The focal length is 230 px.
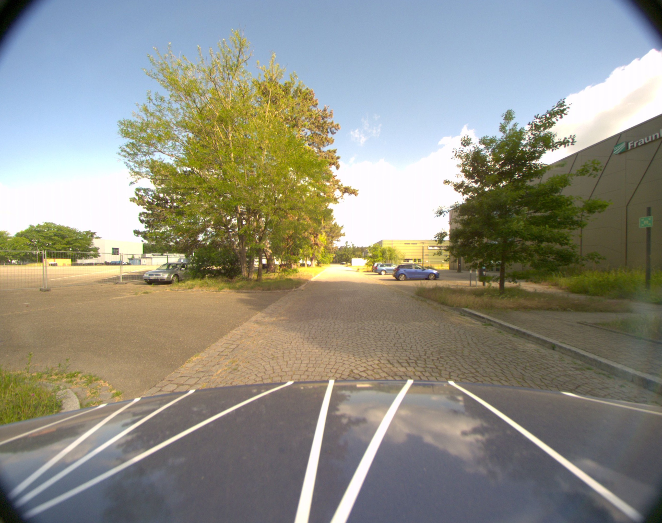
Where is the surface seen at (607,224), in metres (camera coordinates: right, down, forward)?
(19.14, -2.72, 16.19)

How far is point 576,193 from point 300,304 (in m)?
23.6

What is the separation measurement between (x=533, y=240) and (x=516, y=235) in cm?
51

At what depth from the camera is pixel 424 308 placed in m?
8.55

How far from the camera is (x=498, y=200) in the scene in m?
7.54

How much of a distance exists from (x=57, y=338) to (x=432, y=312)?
9.76 m

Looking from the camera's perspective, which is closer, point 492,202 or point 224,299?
point 492,202

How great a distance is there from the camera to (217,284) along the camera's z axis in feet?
41.6

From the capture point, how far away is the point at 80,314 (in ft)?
23.8

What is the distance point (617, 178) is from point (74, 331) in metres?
28.2

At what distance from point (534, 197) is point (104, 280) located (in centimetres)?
2802

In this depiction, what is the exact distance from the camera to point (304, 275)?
23263mm

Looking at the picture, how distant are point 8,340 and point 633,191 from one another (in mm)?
28421

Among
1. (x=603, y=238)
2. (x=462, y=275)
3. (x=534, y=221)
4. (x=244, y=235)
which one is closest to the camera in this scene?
(x=534, y=221)

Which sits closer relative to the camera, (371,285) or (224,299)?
(224,299)

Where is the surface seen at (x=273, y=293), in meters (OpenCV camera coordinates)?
(-3.07, 1.52, 12.07)

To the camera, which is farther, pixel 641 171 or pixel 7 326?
pixel 641 171

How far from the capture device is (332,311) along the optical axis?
25.7 ft

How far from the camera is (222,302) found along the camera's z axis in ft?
31.3

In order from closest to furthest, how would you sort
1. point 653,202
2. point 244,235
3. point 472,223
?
point 472,223 < point 244,235 < point 653,202

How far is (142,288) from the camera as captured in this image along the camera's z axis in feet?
46.0

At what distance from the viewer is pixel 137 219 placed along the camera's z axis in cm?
1953

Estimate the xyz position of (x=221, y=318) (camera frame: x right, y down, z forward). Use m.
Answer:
(-3.32, 1.61, 6.96)
